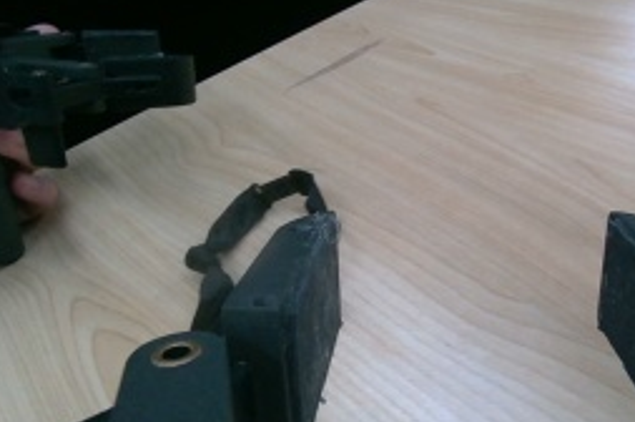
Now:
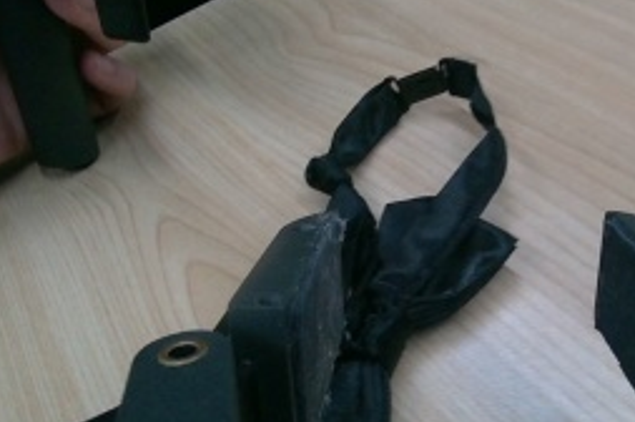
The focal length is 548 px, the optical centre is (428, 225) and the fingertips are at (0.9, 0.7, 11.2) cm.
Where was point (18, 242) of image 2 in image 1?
out of view
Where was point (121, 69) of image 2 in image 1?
[45, 184]
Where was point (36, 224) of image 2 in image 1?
out of view
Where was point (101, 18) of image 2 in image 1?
[29, 152]
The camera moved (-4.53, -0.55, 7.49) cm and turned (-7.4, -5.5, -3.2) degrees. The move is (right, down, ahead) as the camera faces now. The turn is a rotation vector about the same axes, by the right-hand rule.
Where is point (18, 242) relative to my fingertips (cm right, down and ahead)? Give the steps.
Match in image 1: out of view, so can't triangulate
Estimated depth ~ 20.5 cm
Right of the camera ~ -15.5 cm
Down from the camera ~ 0.6 cm
Offset = (right, down, depth) - fingertips = (-15.5, 0.6, 20.5) - (0.9, 0.7, 11.2) = (-16.4, -0.1, 9.3) cm
Between the fingers? no
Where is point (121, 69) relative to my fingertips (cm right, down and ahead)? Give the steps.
Match in image 1: (45, 184)
Lens distortion: small, but the parallax is too slight for a reliable depth
Estimated depth ~ 22.7 cm
Right of the camera = (x - centre x) * depth / focal length = (121 - 428) * 22.7 / 548 = -12.7 cm
Down from the camera = (y - centre y) * depth / focal length = (69 - 225) * 22.7 / 548 = -6.5 cm
Offset = (right, down, depth) - fingertips = (-12.7, -6.5, 22.7) - (0.9, 0.7, 11.2) = (-13.6, -7.2, 11.5) cm
Between the fingers? no
